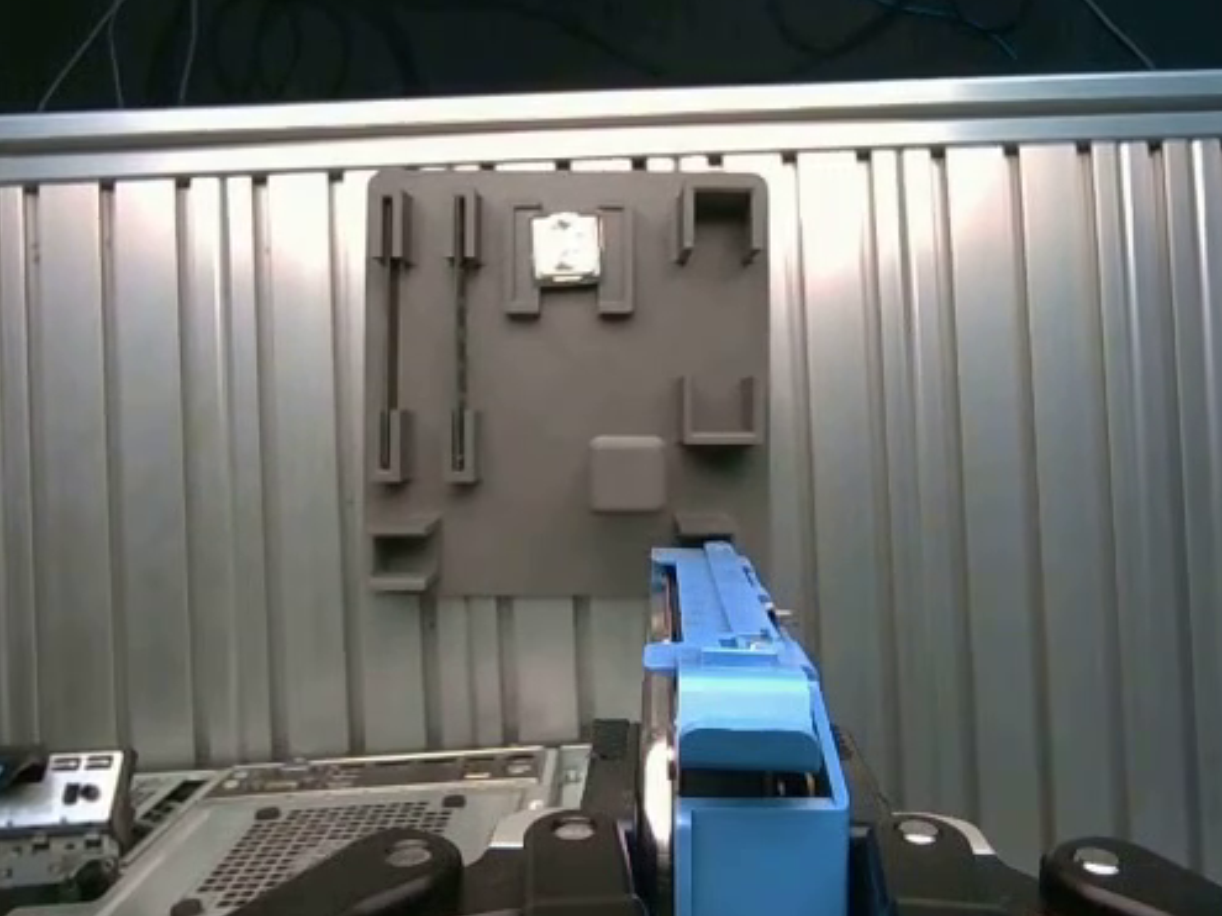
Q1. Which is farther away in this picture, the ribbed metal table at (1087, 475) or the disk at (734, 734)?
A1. I think the ribbed metal table.

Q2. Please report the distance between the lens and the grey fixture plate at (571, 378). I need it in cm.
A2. The camera is 49.9 centimetres from the grey fixture plate at (571, 378).

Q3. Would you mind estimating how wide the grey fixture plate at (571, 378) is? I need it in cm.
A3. roughly 20.2 centimetres

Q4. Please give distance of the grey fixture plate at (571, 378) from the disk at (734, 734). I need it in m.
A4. I'd say 0.395 metres.

